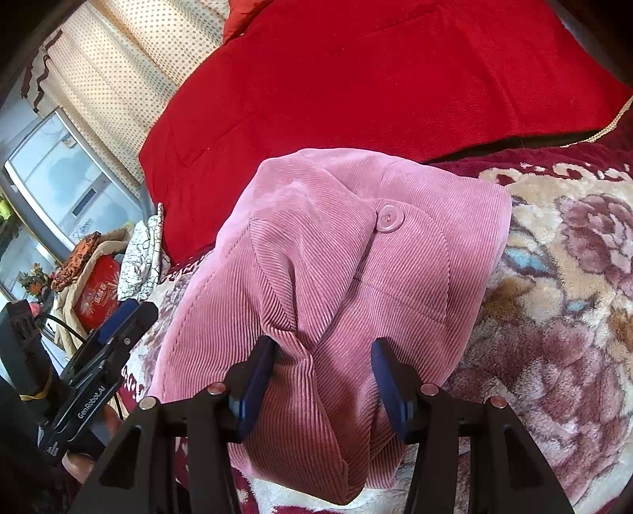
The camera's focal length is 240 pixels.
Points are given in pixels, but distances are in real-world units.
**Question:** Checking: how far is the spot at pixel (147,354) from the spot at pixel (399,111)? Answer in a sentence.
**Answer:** The direct distance between the spot at pixel (147,354) and the spot at pixel (399,111) works out to 64.0 cm.

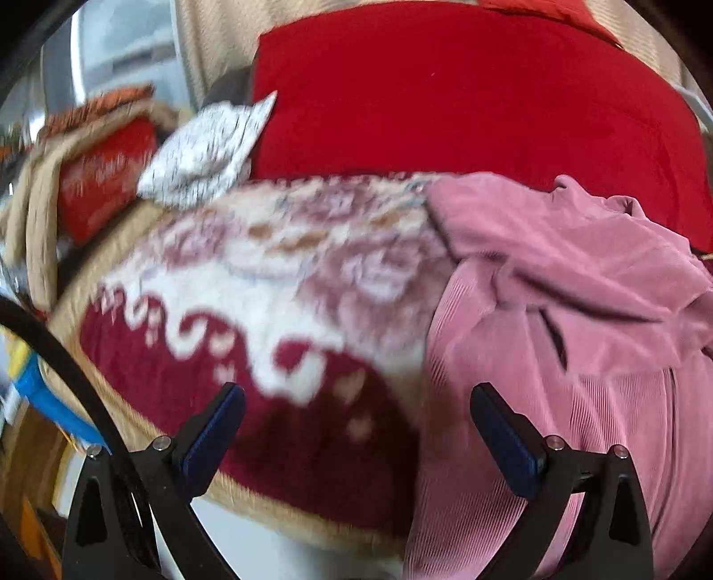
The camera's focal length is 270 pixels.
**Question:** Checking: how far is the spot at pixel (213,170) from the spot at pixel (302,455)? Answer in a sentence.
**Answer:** The direct distance between the spot at pixel (213,170) and the spot at pixel (302,455) works out to 53.0 cm.

